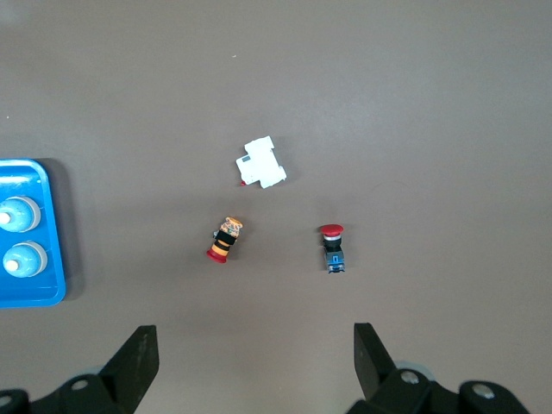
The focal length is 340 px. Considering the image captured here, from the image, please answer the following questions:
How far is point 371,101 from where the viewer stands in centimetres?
55.3

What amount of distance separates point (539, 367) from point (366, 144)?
0.540m

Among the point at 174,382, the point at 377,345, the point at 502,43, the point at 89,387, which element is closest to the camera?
the point at 89,387

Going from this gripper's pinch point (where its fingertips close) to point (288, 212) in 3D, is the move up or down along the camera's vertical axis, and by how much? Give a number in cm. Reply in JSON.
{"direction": "up", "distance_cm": 5.2}

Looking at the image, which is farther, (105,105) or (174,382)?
(174,382)

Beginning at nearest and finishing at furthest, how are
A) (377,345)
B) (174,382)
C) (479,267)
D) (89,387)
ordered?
(89,387) → (377,345) → (479,267) → (174,382)

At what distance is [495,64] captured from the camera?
539 millimetres

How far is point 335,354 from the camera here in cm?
63.5

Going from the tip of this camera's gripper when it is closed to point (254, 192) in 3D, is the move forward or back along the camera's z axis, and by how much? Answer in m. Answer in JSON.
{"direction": "forward", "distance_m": 0.420}

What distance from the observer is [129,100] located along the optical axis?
561 millimetres

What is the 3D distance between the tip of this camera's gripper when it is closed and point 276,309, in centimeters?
47.5

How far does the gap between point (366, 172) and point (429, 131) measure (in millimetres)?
125

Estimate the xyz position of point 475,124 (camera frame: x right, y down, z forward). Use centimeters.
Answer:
(33.2, -14.1, 55.5)

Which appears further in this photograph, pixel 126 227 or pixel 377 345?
pixel 126 227

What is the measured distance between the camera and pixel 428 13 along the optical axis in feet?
1.733

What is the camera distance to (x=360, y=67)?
0.545m

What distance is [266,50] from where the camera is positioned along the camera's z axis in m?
0.543

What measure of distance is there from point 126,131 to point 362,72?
1.346ft

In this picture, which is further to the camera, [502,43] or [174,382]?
[174,382]

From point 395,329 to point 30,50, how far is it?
802 millimetres

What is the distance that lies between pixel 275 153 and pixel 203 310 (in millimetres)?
318

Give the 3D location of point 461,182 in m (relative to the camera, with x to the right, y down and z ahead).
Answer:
(0.317, -0.045, 0.572)

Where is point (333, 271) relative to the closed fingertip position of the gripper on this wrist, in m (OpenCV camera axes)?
(0.105, 0.047, 0.404)

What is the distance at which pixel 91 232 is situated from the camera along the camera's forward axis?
0.603 m

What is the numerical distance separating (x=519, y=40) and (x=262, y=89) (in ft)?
1.380

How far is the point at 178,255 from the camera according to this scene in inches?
23.86

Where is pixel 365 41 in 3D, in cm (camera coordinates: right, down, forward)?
(14.1, -27.0, 53.8)
